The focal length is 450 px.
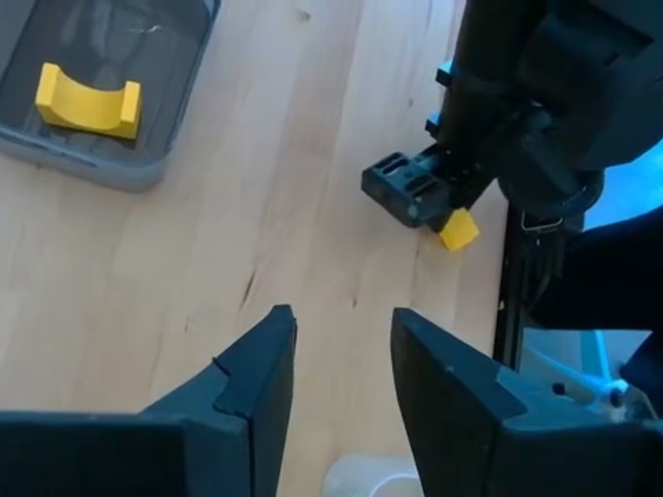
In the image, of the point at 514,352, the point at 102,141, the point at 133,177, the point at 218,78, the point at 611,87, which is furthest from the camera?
the point at 514,352

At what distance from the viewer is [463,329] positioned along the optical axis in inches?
16.52

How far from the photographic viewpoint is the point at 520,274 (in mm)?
447

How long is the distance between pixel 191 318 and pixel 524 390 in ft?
0.941

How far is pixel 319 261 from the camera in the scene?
1.226 ft

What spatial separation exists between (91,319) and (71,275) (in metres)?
0.034

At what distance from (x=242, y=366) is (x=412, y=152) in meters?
0.393

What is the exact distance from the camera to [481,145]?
31.2cm

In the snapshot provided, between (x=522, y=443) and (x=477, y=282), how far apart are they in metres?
0.401

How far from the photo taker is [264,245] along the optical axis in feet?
1.171

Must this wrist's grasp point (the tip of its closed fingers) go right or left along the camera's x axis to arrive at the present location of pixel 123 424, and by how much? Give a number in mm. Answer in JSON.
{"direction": "left", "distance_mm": 19}

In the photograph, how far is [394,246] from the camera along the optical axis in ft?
1.337

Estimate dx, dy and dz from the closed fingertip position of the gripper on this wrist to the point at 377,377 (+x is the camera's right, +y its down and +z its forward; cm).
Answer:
(3.5, 8.7, 26.3)

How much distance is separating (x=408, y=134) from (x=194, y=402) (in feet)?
1.355

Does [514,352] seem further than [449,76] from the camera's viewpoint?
Yes

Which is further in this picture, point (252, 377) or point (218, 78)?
point (218, 78)

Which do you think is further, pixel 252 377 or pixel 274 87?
pixel 274 87

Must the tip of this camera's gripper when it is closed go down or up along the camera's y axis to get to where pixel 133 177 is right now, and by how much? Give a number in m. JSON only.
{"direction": "up", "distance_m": 0.065}

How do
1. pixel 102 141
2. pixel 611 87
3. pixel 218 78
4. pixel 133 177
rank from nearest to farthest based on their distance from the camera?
pixel 611 87
pixel 133 177
pixel 102 141
pixel 218 78

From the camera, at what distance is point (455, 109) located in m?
0.303

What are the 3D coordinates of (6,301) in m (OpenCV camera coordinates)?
(-0.212, 0.035, 0.276)

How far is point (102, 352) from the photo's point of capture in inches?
11.55

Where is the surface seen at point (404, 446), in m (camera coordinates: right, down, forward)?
(0.059, 0.163, 0.368)

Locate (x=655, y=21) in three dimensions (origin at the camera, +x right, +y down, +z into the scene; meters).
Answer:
(0.142, -0.100, 0.205)

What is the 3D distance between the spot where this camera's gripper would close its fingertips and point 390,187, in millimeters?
214

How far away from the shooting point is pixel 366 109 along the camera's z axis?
42.7 centimetres

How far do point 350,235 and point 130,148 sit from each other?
0.190 meters
